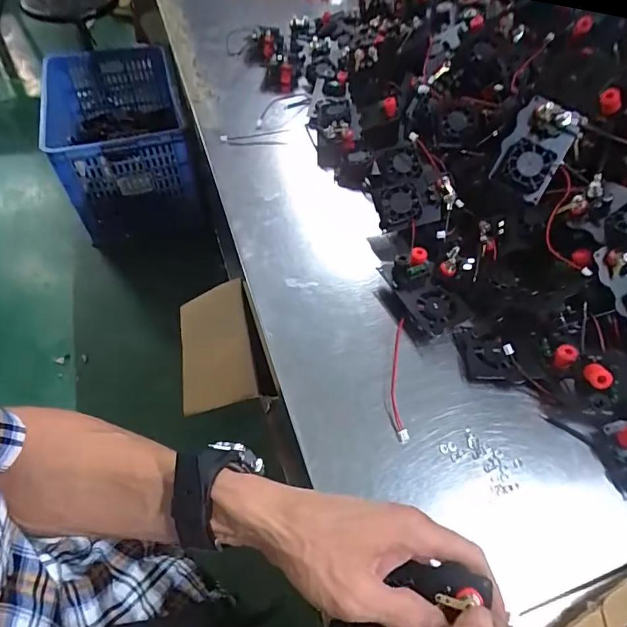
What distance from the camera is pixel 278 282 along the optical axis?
0.466 metres

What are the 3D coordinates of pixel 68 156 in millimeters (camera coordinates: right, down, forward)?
(-728, -466, 1338)

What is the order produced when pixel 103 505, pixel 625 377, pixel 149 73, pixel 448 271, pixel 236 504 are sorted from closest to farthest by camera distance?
1. pixel 236 504
2. pixel 103 505
3. pixel 625 377
4. pixel 448 271
5. pixel 149 73

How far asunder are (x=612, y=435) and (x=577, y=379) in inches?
1.94

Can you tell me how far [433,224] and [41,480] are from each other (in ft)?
1.363

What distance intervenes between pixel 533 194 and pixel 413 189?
11.5cm

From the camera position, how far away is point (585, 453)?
36.7 cm

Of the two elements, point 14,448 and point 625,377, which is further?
point 625,377

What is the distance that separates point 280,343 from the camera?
0.431 metres

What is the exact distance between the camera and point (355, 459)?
1.189 feet

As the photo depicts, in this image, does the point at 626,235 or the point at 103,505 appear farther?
the point at 626,235

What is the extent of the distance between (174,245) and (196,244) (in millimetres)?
92

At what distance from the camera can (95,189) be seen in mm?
1444

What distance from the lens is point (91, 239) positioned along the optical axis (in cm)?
159.2

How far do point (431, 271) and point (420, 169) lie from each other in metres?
0.139

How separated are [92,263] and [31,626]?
1550 mm

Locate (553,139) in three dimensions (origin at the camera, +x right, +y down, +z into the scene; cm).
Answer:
(22.5, -16.3, 42.3)

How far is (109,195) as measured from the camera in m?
1.473

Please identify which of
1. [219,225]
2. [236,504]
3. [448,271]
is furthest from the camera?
[219,225]

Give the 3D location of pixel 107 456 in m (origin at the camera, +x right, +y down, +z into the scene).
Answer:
(-0.145, 0.100, 0.317)

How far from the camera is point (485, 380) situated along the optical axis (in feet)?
1.305

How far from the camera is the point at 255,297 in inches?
18.11
